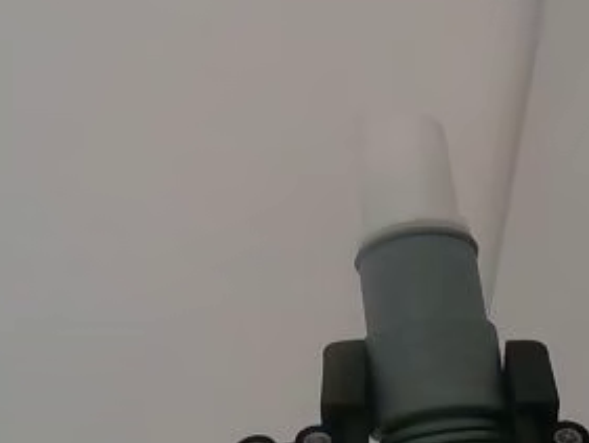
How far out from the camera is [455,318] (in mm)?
149

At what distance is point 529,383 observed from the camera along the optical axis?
142mm

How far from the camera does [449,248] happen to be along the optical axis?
0.15 metres

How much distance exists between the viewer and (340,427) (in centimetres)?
14.4
